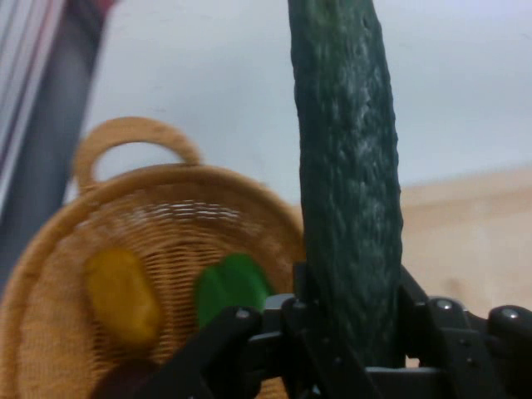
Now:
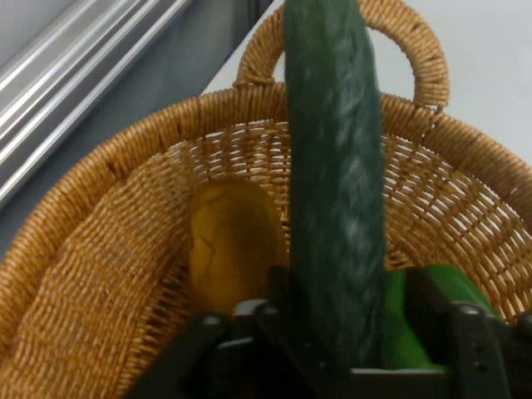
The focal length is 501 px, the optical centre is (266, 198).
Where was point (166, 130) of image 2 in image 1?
[51, 238]
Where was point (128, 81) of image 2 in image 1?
[26, 165]
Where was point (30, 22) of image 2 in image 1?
out of view
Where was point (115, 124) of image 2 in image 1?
[32, 199]
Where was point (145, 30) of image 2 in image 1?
[19, 127]
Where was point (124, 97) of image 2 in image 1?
[29, 177]
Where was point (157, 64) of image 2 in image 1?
[43, 138]
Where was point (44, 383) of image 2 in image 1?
out of view
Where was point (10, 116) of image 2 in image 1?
out of view
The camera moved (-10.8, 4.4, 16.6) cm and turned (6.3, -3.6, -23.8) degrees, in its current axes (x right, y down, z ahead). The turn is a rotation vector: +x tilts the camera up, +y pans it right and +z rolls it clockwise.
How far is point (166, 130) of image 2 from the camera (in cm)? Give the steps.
Same point in image 1: (51, 238)
Lens distortion: small
Without the rotation = (51, 238) rotated by (-6.3, 3.6, 23.8) degrees = (77, 208)
Disparity in x = 77 - 166 = -89 px
Pixels from centre = 77 - 266 = -189 px
Depth = (focal length * move right - pixels from centre * move ahead) / disparity = (501 * (-10.8) - (-189) * 16.6) / (-89) = (-5410.8 - (-3137.4)) / (-89) = -2273.4 / (-89) = 25.5 cm
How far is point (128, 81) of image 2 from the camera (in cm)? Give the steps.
Same point in image 1: (26, 165)
Lens distortion: small
Without the rotation = (26, 165) rotated by (-6.3, 3.6, 23.8) degrees = (86, 134)
Disparity in y = 134 - 81 = 53 px
Pixels from centre = 134 - 198 = -64 px
Depth = (focal length * move down - pixels from centre * move ahead) / disparity = (501 * 4.4 - (-64) * 16.6) / 53 = (2204.4 - (-1062.4)) / 53 = 3266.8 / 53 = 61.6 cm
